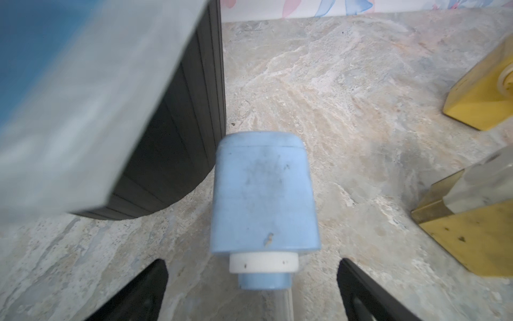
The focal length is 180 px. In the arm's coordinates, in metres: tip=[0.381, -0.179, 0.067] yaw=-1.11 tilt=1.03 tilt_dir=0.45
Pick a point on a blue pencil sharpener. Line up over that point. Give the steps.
Blue pencil sharpener: at (263, 194)
Spot straight below the gripper: (253, 264)
Offset right in the image ~ 0.005 m
Offset up in the image ~ 0.026 m
Image right, in the arm's axes = (cos(yaw), sin(yaw)) = (cos(-1.11), sin(-1.11)) = (0.445, -0.896)
Image up, in the arm's axes = (-sin(yaw), cos(yaw)) = (0.896, 0.445)
Move = offset right * image right + offset up * image up = 0.005 * (0.445, -0.896) + 0.026 * (0.896, 0.445) = (0.026, 0.007) m
New position = tip + move = (0.381, -0.179) + (0.026, 0.007) = (0.407, -0.172) m
Distance to move = sqrt(0.026**2 + 0.007**2) = 0.027 m
Already lined up (within 0.02 m)? 0.027 >= 0.02, so no
